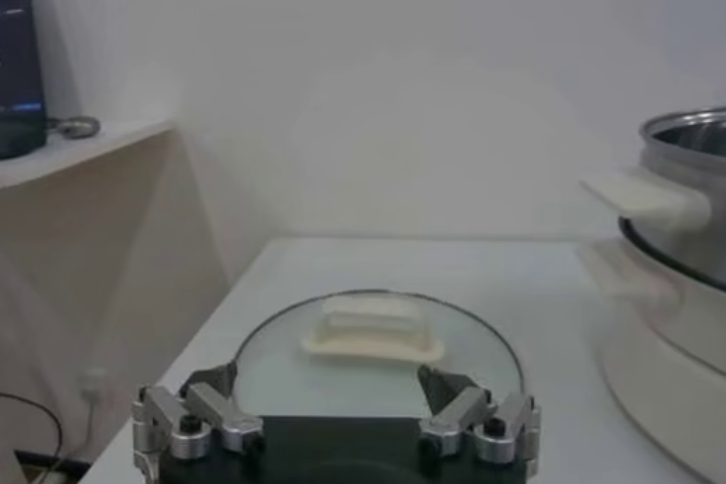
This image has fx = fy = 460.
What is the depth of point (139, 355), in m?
0.99
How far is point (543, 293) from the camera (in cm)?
55.2
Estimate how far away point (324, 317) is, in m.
0.46
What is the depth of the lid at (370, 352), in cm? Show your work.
Actual span ≈ 28.1 cm
Edge pixels: (240, 351), (515, 355)
Span in pixels = √((515 − 240)² + (355 − 351)²) = 275 px
Depth = focal length × actual span / span in pixels = 460 × 28.1 / 275 = 47.0 cm
